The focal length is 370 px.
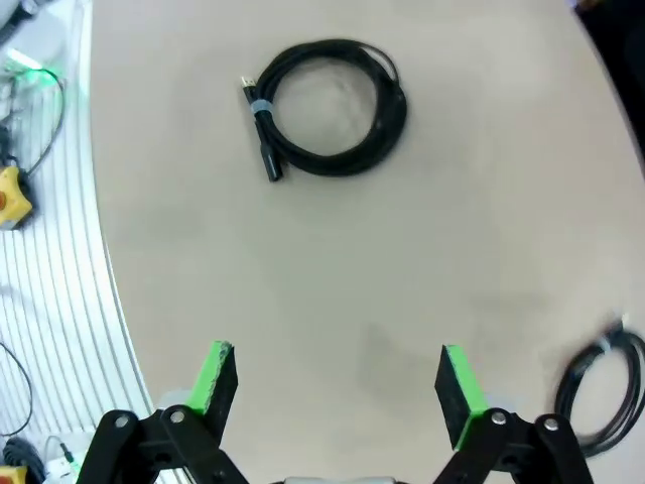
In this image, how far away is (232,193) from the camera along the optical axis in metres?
0.32

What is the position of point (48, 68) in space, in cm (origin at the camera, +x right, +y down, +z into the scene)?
(-49.9, -33.0, 46.8)

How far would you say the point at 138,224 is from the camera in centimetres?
31.7

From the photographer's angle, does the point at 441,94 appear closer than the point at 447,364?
No

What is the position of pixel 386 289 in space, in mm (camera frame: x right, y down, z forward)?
(55, 35, 310)

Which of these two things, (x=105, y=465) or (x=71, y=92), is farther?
(x=71, y=92)

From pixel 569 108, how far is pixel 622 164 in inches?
3.70

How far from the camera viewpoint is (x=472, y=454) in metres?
0.08

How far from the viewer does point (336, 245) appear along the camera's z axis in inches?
12.30

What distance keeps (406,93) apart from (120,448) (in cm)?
34.0

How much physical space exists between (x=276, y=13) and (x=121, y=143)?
209mm

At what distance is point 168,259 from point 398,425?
0.850 ft

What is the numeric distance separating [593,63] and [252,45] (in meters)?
0.40

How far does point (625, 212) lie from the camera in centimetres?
30.8

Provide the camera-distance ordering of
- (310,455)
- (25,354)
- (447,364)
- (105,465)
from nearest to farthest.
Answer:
(105,465)
(447,364)
(310,455)
(25,354)

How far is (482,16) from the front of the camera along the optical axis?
12.60 inches

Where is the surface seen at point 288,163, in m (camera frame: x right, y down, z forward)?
(-0.030, -0.076, 0.317)

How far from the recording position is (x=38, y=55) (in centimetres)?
43.8

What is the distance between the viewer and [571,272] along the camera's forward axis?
30.7 cm

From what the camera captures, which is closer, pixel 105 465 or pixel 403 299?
pixel 105 465

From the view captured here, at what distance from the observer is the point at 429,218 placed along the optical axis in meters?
0.31

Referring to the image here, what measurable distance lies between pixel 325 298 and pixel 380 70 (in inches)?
8.30

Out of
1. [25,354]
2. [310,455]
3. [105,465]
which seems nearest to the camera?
[105,465]
